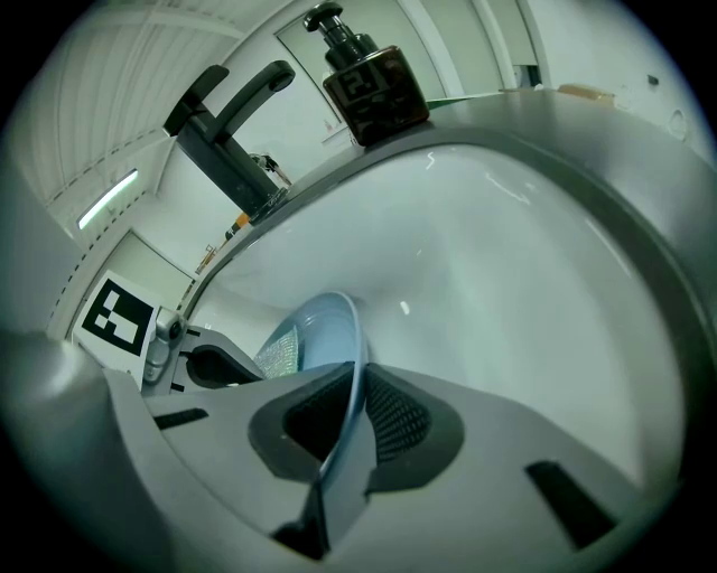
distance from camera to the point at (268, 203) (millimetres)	176
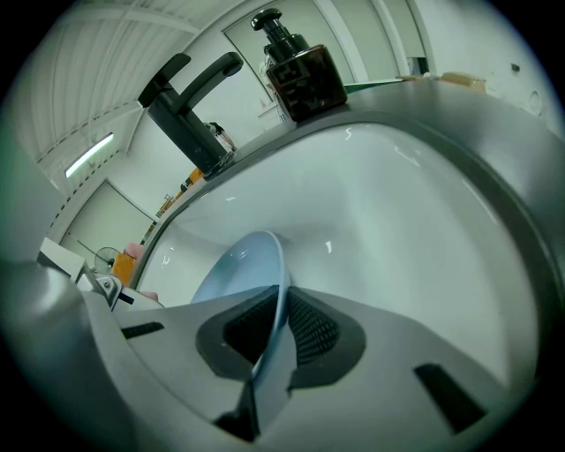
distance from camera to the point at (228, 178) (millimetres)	171
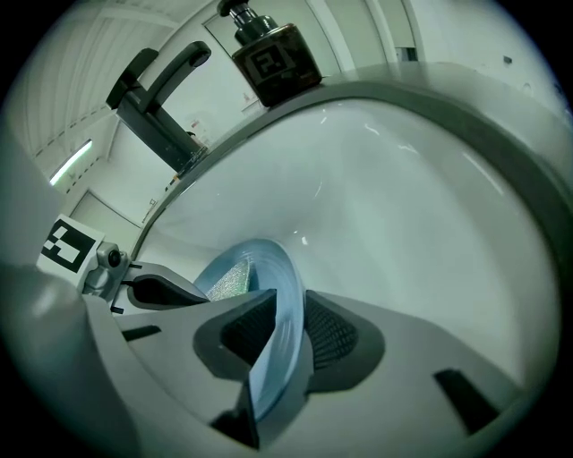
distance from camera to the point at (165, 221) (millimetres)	206
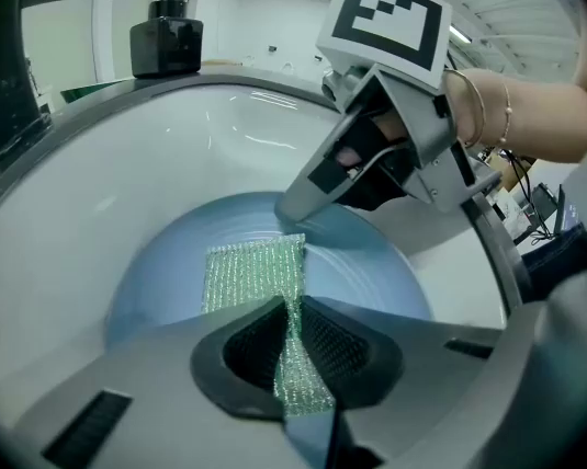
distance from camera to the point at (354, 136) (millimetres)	92
